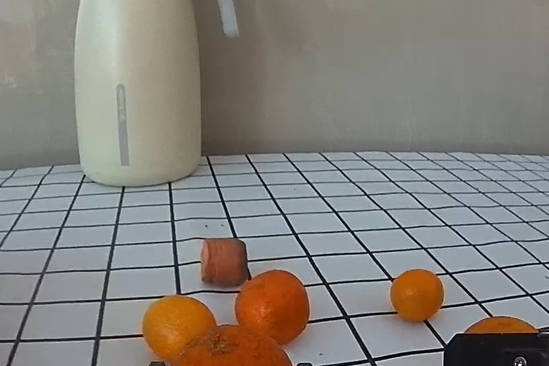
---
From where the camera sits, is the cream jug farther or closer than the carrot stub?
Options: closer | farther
farther
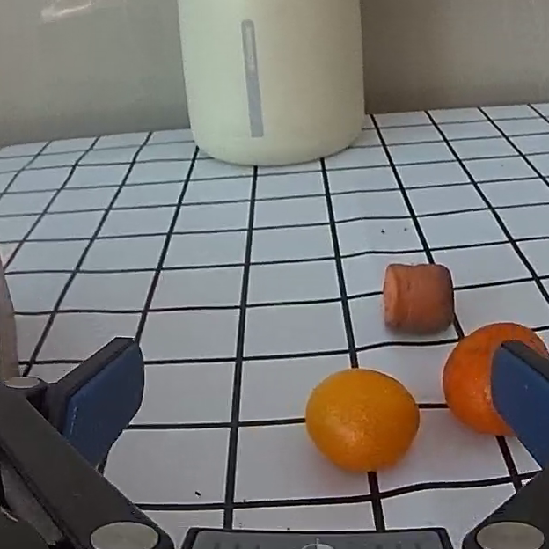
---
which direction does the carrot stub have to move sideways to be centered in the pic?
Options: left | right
left
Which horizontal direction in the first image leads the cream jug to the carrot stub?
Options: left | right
right
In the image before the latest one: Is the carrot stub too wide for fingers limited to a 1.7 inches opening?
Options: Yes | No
No
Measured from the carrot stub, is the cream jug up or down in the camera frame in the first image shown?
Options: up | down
up
